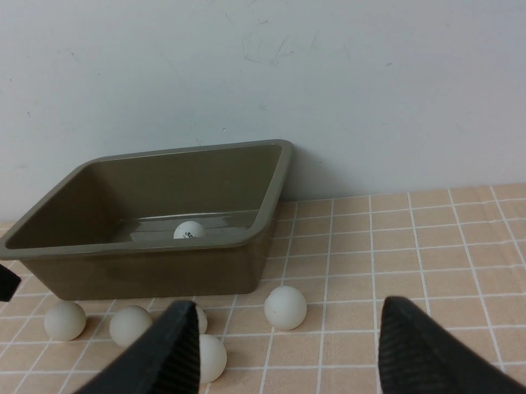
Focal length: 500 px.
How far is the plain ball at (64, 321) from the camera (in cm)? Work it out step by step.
Real size: about 4.0 cm
Edge pixels: (64, 301), (64, 341)
Size in the image = 341 - 301 = 40 px
Depth = focal length * real size / size in the image = 500 * 4.0 / 40 = 50.0 cm
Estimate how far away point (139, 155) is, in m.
0.667
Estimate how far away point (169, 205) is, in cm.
69.3
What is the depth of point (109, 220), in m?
0.700
